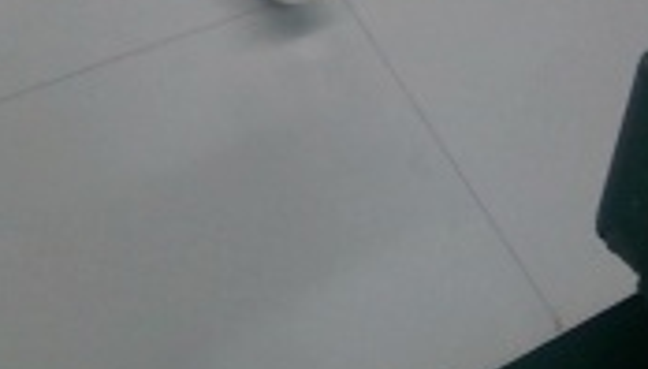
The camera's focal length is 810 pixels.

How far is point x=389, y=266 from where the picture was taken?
20.1 cm
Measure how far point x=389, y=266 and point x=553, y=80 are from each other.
7.7 cm
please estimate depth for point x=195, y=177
19.4 cm
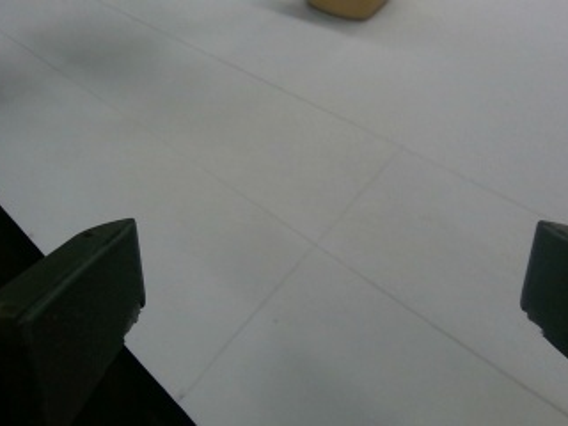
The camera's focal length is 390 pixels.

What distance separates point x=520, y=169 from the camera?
23.3 cm
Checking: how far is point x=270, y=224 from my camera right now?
23.7 cm
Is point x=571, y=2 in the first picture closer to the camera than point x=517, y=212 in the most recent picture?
No
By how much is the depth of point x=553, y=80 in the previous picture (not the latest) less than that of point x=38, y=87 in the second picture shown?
11.0 cm
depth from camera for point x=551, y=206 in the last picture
21.7 cm
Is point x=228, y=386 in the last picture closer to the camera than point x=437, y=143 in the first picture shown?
Yes
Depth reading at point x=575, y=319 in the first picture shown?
21.0 cm
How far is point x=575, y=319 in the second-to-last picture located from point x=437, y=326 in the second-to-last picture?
3.5 cm
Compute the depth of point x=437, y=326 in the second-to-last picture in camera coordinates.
19.9 cm
